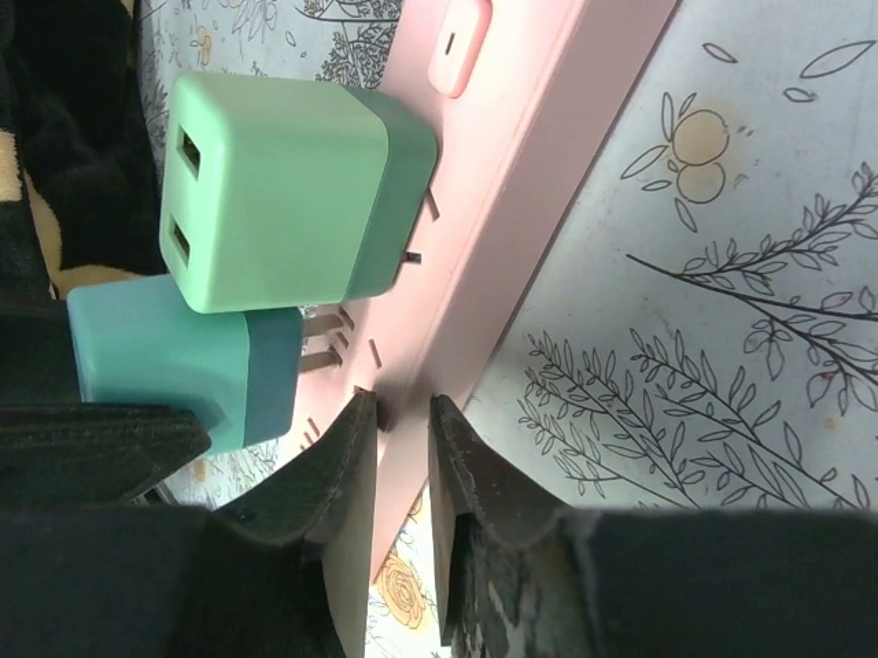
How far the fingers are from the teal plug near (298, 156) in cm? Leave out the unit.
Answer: 7.2
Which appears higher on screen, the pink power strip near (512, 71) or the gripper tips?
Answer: the pink power strip near (512, 71)
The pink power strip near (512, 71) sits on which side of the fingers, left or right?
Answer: right
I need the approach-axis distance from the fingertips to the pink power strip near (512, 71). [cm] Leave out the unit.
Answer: 1.9
